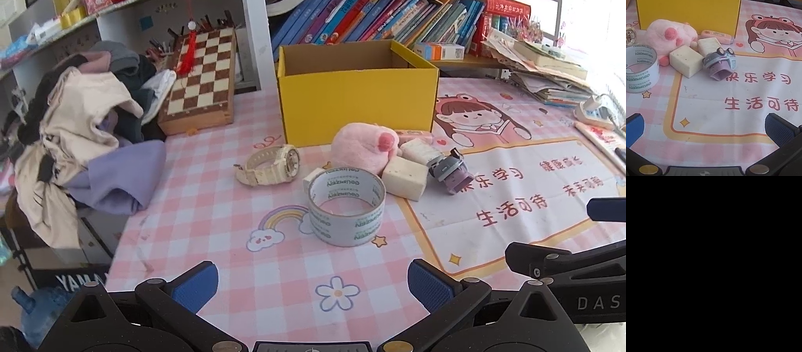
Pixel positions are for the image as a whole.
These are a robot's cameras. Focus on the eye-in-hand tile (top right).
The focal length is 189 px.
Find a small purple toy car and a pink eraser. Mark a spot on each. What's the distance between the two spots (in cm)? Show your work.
Small purple toy car: pixel (720, 62), depth ≈ 31.3 cm
Pink eraser: pixel (716, 35), depth ≈ 42.0 cm
Offset across the image ≈ 6.7 cm
Depth offset = 42.0 - 31.3 = 10.7 cm
Distance = √(offset across the image² + depth offset²) = √(6.7² + 10.7²) = 12.6 cm
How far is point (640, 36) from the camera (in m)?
0.44
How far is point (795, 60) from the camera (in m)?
0.40
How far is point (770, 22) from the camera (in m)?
0.53
